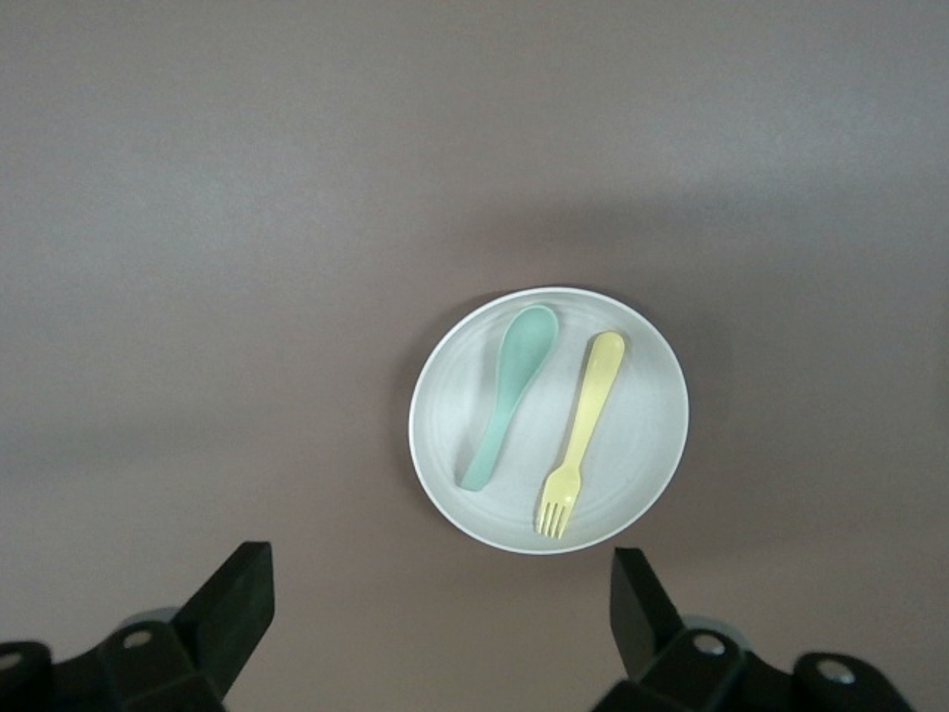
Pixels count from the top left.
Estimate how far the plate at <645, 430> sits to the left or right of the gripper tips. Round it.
13 cm right.
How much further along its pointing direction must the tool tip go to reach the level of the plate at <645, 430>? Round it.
27 cm.
